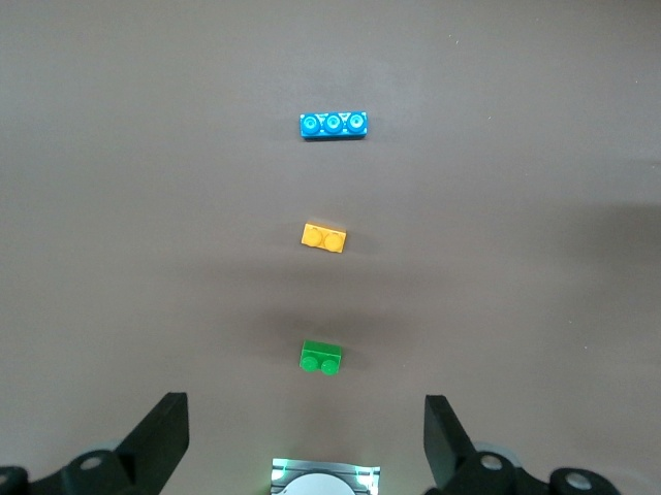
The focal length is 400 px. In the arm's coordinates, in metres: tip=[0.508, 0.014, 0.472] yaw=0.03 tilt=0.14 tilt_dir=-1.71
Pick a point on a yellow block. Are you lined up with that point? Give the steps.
Yellow block: at (317, 236)
Where the gripper would land: (333, 222)
Offset right in the image: about -0.023 m
Offset up in the image: about -0.015 m
Image right, in the arm's axes = (cos(yaw), sin(yaw)) = (cos(0.03), sin(0.03)) = (1.000, 0.030)
Image up, in the arm's axes = (-sin(yaw), cos(yaw)) = (-0.030, 1.000)
Move = offset right * image right + offset up * image up = -0.023 * (1.000, 0.030) + (-0.015) * (-0.030, 1.000) = (-0.023, -0.016) m
Goal = tip + move = (0.508, 0.014) + (-0.023, -0.016) = (0.485, -0.002) m
Length of the move = sqrt((-0.023)^2 + (-0.016)^2) = 0.028 m
Lined up (within 0.02 m)? 0.028 >= 0.02, so no
